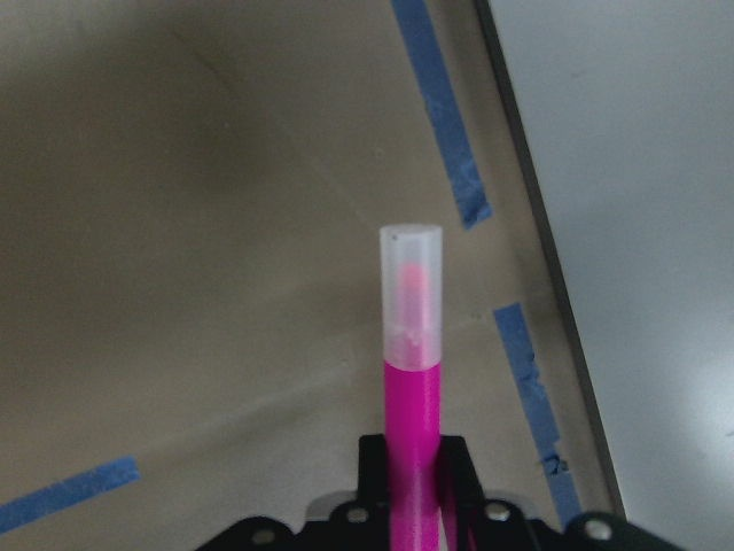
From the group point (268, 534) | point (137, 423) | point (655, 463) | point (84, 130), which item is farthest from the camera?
point (655, 463)

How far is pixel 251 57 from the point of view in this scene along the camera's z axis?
0.157 m

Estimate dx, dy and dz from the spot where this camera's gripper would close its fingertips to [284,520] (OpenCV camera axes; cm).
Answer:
(-4.3, 3.1, 3.4)

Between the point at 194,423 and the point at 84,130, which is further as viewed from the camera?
the point at 194,423

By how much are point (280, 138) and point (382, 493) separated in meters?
0.106

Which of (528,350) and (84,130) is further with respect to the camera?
(528,350)

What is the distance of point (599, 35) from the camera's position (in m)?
0.160

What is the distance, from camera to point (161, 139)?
15.9 centimetres

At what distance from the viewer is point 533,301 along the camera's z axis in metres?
0.188

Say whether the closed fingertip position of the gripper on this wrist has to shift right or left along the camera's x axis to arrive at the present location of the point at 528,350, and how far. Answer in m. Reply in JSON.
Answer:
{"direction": "right", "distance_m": 0.045}

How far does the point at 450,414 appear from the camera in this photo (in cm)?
19.3

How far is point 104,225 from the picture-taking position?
162 millimetres

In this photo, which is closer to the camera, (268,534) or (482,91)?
(268,534)

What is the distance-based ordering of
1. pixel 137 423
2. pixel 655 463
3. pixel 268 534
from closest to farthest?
1. pixel 268 534
2. pixel 137 423
3. pixel 655 463

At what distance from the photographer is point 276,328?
0.177 m

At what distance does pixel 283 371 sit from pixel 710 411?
15.9 centimetres

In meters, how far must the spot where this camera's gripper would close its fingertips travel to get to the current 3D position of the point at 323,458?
0.042

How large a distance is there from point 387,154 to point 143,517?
0.493 ft

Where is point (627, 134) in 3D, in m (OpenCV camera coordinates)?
(0.082, -0.045, 0.169)

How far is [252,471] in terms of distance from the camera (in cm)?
18.8

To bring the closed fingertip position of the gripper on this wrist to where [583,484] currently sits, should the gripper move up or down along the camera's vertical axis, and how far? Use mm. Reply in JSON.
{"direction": "down", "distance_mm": 24}

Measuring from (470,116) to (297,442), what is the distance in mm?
125

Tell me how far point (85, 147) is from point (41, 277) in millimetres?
42

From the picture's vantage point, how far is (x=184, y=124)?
15.9 centimetres

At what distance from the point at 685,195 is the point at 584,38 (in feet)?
0.204

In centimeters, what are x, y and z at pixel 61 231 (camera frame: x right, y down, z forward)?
(-9.4, -1.4, 16.1)

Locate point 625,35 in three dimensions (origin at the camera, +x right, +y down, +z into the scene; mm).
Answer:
(78, -74, 161)
